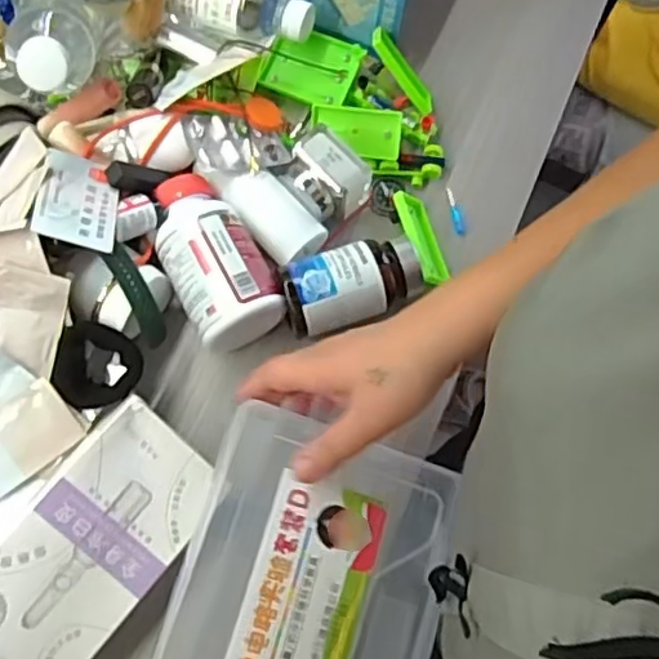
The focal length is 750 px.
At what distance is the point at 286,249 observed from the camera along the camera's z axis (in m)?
0.56

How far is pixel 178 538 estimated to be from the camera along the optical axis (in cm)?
50.2

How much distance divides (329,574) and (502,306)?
0.616 ft

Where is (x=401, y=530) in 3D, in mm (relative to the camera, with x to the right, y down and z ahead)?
(43, 122, 476)

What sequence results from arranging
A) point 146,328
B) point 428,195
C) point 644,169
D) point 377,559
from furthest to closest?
point 428,195 → point 146,328 → point 377,559 → point 644,169

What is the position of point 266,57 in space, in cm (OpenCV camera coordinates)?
(-5.3, -22.8, 61.0)

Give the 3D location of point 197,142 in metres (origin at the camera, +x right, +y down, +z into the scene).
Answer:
(-0.101, -0.144, 0.561)

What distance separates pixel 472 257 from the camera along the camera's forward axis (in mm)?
602

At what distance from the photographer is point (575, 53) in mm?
664

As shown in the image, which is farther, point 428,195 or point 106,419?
point 428,195

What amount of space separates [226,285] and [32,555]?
8.23 inches

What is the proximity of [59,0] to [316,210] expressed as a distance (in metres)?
0.24

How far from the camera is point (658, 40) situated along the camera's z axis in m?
0.88

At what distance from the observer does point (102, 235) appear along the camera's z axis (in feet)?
1.63

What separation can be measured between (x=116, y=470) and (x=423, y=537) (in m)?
0.20

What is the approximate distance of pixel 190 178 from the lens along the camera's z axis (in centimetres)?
54.8

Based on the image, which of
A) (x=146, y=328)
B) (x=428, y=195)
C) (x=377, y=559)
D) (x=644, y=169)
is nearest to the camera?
(x=644, y=169)

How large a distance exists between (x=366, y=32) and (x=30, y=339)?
0.37 m

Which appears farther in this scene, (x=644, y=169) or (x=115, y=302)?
(x=115, y=302)

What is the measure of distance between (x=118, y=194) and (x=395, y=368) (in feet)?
0.79

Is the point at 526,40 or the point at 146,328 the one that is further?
the point at 526,40

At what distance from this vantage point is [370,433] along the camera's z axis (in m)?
0.43

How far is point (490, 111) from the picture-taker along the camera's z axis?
0.64 meters
